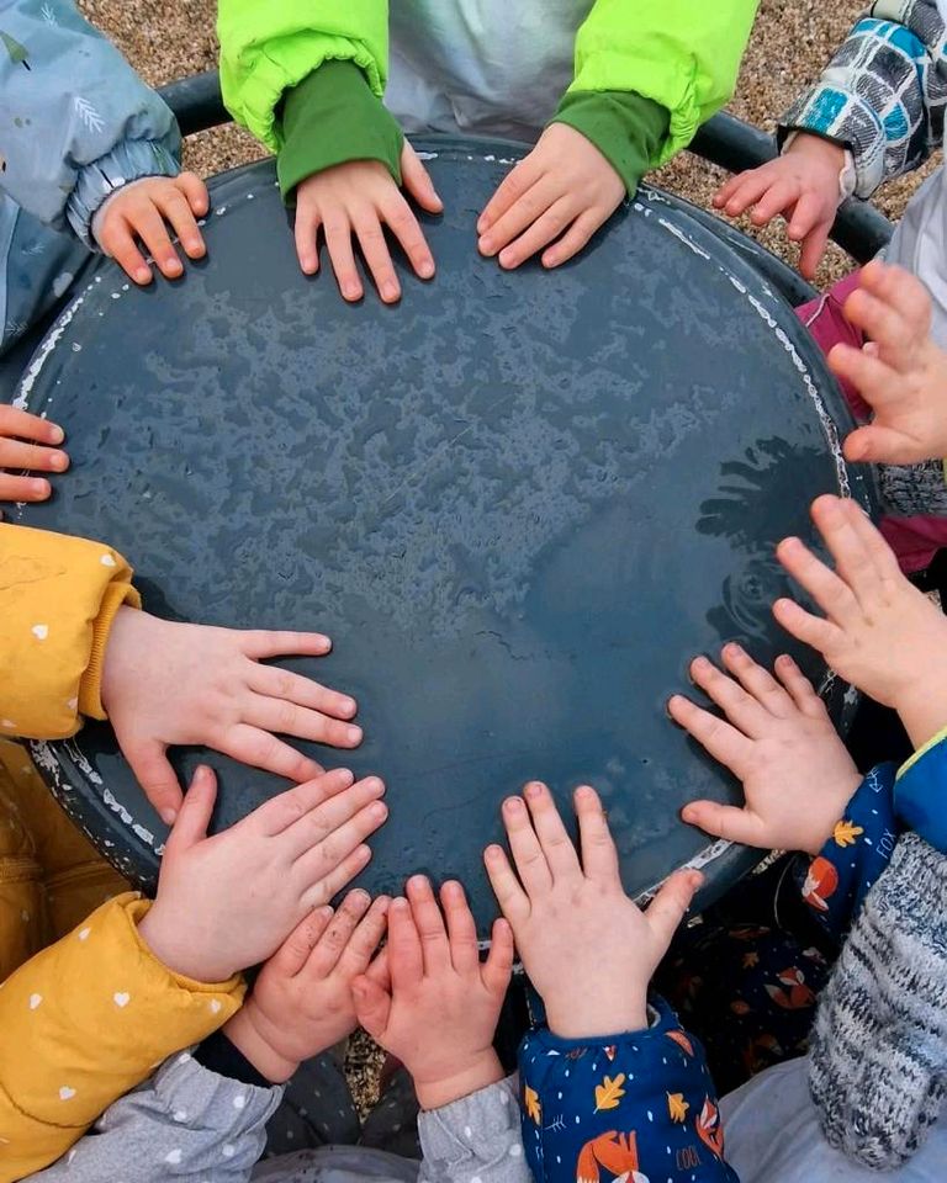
> From this vantage point, how far off is the dark green cuff at pixel (334, 126) (cm)? Just the number.
84.2
> distance camera the point at (370, 375)
I need it in cm. Just the number.
82.5
> Depth reading at the point at (543, 827) (cm)? Just the number.
77.6
> Estimate the true distance between the point at (666, 345) and the dark green cuff at pixel (334, 126). I need it in cm. Just the number.
21.1
